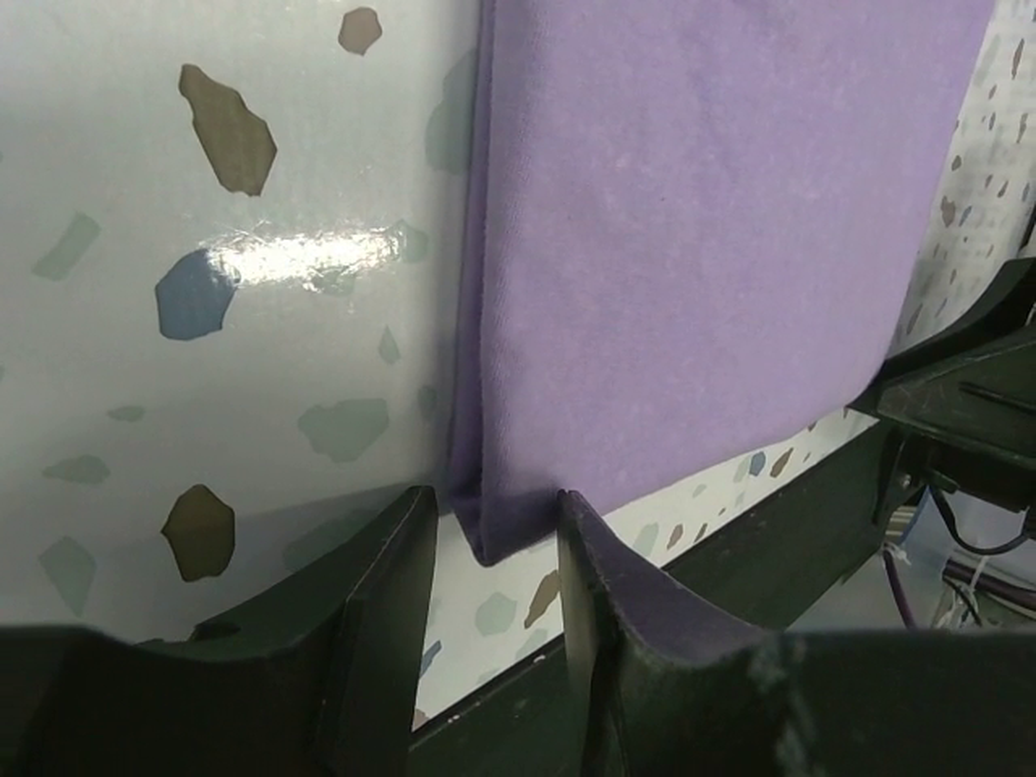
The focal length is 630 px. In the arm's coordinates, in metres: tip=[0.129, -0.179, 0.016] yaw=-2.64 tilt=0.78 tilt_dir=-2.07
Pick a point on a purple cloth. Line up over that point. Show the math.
Purple cloth: pixel (706, 174)
Spot straight below the gripper: (493, 497)
Error right in the image ≈ 0.065 m
Error up in the image ≈ 0.068 m
Image right, in the arm's axes = (cos(yaw), sin(yaw)) = (cos(-2.64), sin(-2.64)) = (-0.877, -0.481)
Image up, in the arm's axes = (-sin(yaw), cos(yaw)) = (0.481, -0.877)
Move = error right * image right + error up * image up = 0.065 * (-0.877, -0.481) + 0.068 * (0.481, -0.877) = (-0.024, -0.091) m
Goal = tip + move = (0.129, -0.179) + (-0.024, -0.091) = (0.105, -0.270) m
Distance to move = sqrt((-0.024)^2 + (-0.091)^2) = 0.094 m
Lined up before the move (within 0.02 m)? 0.094 >= 0.02, so no
